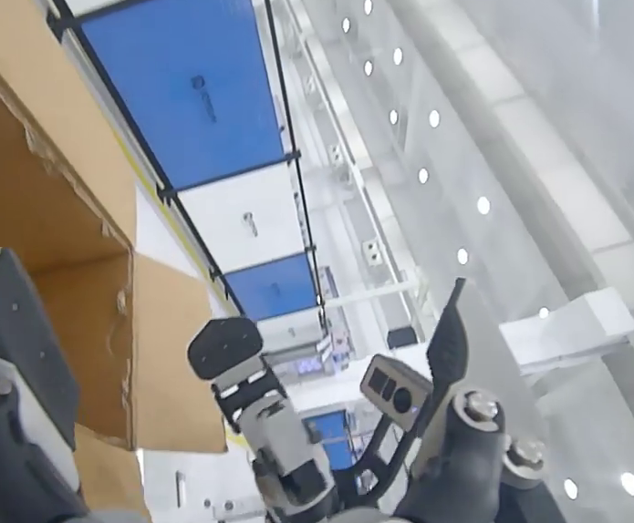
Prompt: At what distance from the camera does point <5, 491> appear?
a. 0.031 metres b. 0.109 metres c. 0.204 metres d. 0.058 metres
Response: d

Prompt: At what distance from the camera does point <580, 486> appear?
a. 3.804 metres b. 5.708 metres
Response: b

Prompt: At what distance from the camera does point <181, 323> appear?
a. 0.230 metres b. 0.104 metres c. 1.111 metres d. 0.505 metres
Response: d

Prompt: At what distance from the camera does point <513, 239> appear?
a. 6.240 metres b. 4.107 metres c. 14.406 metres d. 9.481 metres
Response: a

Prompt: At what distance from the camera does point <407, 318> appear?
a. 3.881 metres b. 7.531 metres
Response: b

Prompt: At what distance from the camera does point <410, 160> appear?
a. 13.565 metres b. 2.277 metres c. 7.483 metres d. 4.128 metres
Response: c

